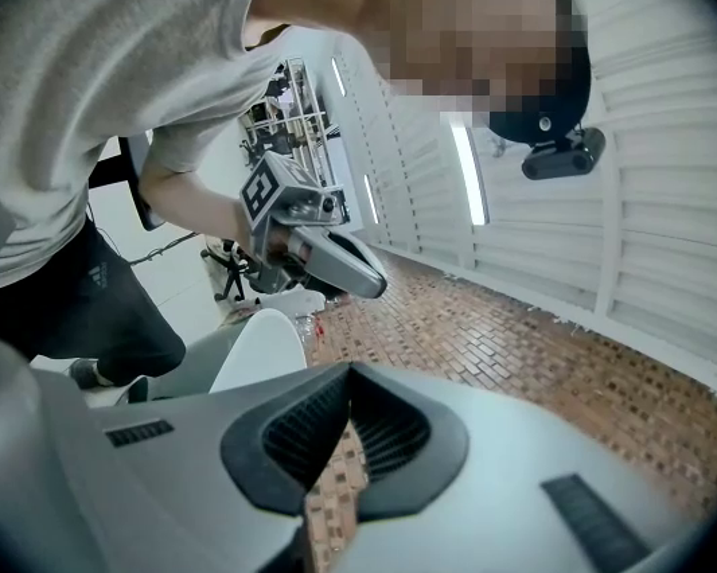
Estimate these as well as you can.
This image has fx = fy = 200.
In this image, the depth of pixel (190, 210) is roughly 24.6cm.
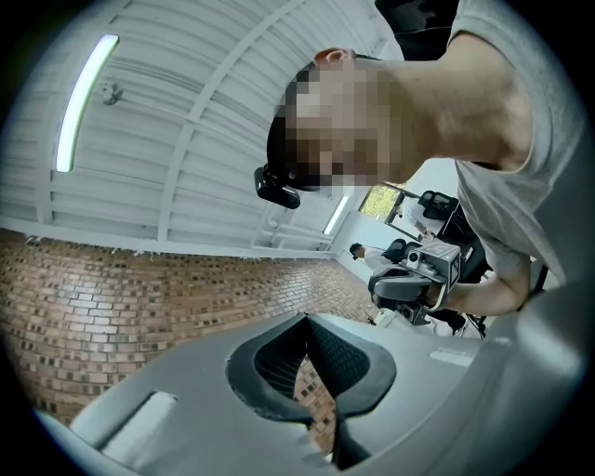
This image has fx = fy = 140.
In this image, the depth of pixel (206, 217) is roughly 158.8cm.
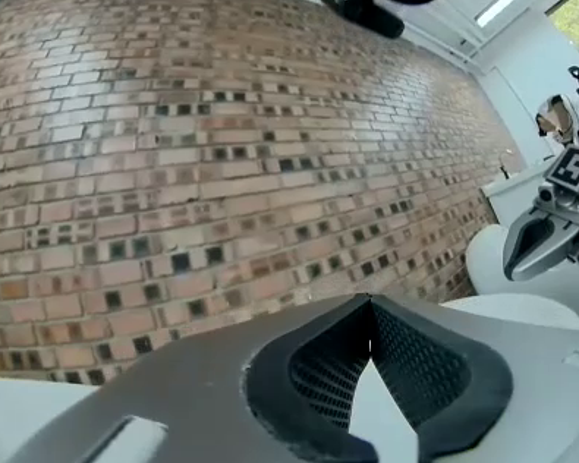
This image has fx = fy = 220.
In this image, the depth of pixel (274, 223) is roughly 68.3cm.
